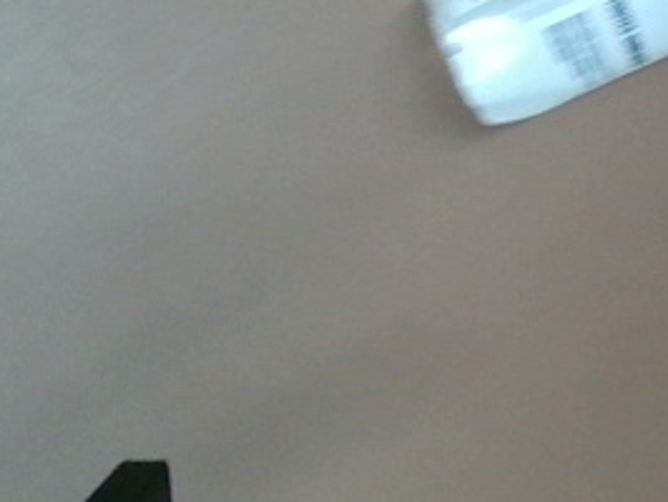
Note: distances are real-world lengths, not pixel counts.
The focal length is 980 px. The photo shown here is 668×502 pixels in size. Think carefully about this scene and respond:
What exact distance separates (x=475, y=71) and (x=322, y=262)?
15.4cm

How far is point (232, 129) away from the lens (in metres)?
0.492

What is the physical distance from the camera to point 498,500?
54.6cm

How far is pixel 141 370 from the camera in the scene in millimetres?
550

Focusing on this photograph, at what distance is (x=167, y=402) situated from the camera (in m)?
0.555

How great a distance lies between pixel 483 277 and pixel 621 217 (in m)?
0.077

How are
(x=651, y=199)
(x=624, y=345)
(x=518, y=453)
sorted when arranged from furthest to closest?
(x=518, y=453) → (x=624, y=345) → (x=651, y=199)

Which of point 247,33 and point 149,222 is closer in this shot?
point 247,33

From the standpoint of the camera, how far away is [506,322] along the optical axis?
0.506 meters

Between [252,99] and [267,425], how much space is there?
0.180 metres

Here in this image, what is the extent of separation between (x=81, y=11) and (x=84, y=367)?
0.189 metres

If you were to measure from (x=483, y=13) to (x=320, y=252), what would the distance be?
17.1 cm

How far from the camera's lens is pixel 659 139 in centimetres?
45.8

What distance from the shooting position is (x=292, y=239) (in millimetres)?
509

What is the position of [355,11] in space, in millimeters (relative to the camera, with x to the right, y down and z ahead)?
(10, -114, 461)

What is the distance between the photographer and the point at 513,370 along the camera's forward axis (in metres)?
0.516

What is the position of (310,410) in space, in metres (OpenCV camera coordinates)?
(-0.010, 0.084, 0.543)

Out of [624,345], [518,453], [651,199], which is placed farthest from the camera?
[518,453]

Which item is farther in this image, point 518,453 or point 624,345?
point 518,453

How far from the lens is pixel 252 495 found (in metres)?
0.568

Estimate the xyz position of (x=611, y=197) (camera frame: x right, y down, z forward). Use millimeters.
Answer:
(138, -26, 473)

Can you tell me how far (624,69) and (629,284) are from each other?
0.137 metres
